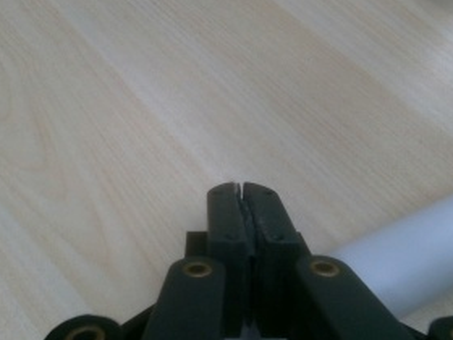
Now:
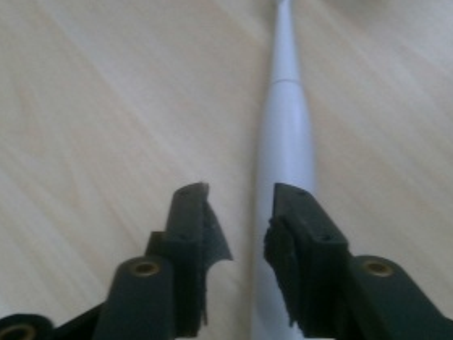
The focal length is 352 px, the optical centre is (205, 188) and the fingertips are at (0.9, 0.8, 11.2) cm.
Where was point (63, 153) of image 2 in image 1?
[89, 193]
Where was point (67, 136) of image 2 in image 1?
[93, 172]
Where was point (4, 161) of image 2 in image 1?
[16, 206]
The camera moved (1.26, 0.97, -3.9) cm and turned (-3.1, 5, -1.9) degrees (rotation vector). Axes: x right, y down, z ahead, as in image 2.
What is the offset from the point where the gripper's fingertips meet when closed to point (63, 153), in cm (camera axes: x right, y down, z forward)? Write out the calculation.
Match in image 1: (89, 193)
Lens distortion: small
Without the rotation = (89, 193) rotated by (3.1, -5, 1.9) degrees = (54, 169)
Parallax in y = 169 − 153 = 16 px
Pixels from centre = 169 − 188 = -19 px
Depth = (focal length × move down − pixels from centre × move ahead) / parallax = (352 × 0.97 − (-19) × (-3.9)) / 16 = (341.44 − 74.1) / 16 = 267.34 / 16 = 16.7 cm
Right of the camera = (x − centre x) × depth / focal length = (63 − 205) × 16.7 / 352 = -6.7 cm
Down from the camera = (y − centre y) × depth / focal length = (153 − 188) × 16.7 / 352 = -1.7 cm
From the fingertips = (right, down, depth) − fingertips = (-6.7, -1.7, 16.7) − (0.9, 0.8, 11.2) = (-7.6, -2.5, 5.5) cm
Between the fingers? no
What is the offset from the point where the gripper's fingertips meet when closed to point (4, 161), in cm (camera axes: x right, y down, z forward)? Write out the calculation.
Match in image 1: (16, 206)
Lens distortion: small
Without the rotation = (16, 206) rotated by (3.1, -5, 1.9) degrees = (-26, 180)
Parallax in x = -26 − 4 = -30 px
Pixels from centre = -26 − 205 = -231 px
Depth = (focal length × move right − pixels from centre × move ahead) / parallax = (352 × 1.26 − (-231) × (-3.9)) / (-30) = (443.52 − 900.9) / (-30) = -457.38 / (-30) = 15.2 cm
Right of the camera = (x − centre x) × depth / focal length = (4 − 205) × 15.2 / 352 = -8.7 cm
Down from the camera = (y − centre y) × depth / focal length = (161 − 188) × 15.2 / 352 = -1.2 cm
From the fingertips = (right, down, depth) − fingertips = (-8.7, -1.2, 15.2) − (0.9, 0.8, 11.2) = (-9.6, -2.0, 4.0) cm
Between the fingers? no
